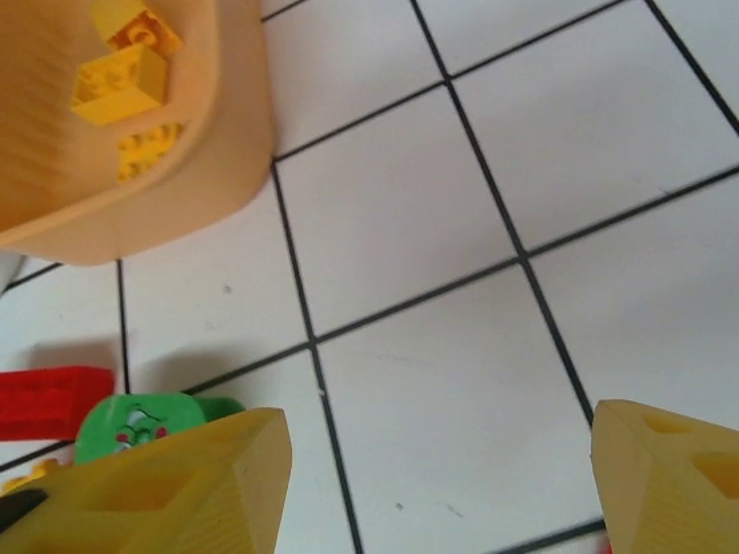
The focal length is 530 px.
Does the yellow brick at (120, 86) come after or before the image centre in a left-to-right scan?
Before
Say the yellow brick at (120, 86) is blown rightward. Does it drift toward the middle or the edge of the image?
The middle
